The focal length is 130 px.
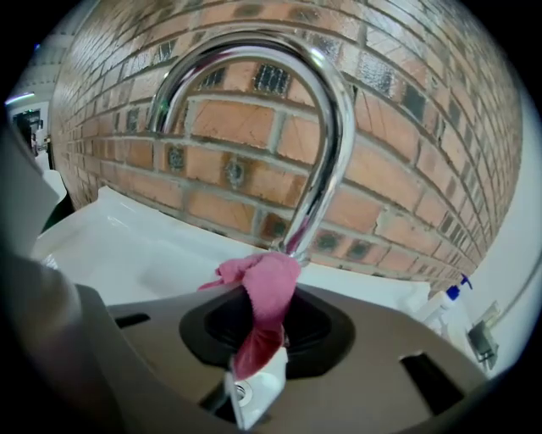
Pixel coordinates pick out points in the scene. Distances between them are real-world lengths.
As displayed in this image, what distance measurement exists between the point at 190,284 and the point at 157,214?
15.7 cm

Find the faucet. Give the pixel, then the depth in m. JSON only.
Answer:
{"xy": [326, 153], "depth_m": 0.072}

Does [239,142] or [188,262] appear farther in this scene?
[188,262]

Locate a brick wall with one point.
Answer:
(406,169)

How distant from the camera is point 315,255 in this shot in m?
0.207

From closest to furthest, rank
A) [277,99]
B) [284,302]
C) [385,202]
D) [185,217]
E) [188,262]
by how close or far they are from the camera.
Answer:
[284,302] < [277,99] < [385,202] < [188,262] < [185,217]

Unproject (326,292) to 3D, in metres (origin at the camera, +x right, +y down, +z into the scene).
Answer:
(0.039, 0.054, 0.076)

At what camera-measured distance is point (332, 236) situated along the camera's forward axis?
7.34 inches

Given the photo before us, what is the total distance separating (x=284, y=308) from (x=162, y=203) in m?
0.262

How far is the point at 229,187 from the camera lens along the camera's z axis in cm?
17.1

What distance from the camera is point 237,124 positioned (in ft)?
0.432

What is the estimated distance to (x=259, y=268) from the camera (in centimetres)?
8.6

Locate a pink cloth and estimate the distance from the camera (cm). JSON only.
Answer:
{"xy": [267, 292], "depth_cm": 7.9}

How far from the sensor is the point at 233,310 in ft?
0.226

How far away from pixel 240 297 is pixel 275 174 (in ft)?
0.444

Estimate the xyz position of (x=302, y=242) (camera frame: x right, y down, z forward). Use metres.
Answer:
(0.028, 0.024, 0.108)

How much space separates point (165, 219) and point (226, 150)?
180 millimetres

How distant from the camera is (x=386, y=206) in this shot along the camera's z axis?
153 mm

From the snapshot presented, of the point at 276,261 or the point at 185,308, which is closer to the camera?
the point at 185,308

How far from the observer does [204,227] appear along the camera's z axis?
0.209 meters
